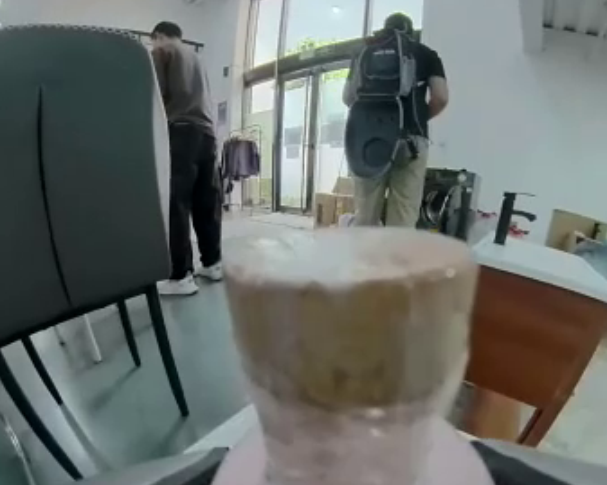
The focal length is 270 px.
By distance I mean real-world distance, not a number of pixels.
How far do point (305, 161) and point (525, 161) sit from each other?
129.29 inches

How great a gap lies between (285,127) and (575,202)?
14.786 ft

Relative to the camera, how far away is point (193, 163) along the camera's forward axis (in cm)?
143.5

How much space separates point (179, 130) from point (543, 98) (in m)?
3.293

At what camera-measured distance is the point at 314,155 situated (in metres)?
4.625

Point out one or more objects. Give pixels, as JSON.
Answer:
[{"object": "bottle", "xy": [352, 473]}]

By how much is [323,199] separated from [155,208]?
318.6cm

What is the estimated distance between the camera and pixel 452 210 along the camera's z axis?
83.07 inches

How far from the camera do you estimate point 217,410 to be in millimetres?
708

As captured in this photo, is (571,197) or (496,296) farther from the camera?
(571,197)

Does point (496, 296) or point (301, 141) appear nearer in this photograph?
point (496, 296)

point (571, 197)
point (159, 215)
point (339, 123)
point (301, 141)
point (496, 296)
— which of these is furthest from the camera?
point (301, 141)

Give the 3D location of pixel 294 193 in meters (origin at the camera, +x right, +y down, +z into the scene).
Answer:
(-0.168, -0.885, 5.086)

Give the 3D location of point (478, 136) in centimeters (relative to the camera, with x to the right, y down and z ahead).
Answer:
(185.9, -128.5, 267.9)

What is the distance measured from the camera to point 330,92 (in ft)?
13.991

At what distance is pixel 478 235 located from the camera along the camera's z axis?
2342 mm

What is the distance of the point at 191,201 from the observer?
1.554 metres

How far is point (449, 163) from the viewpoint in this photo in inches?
114.99
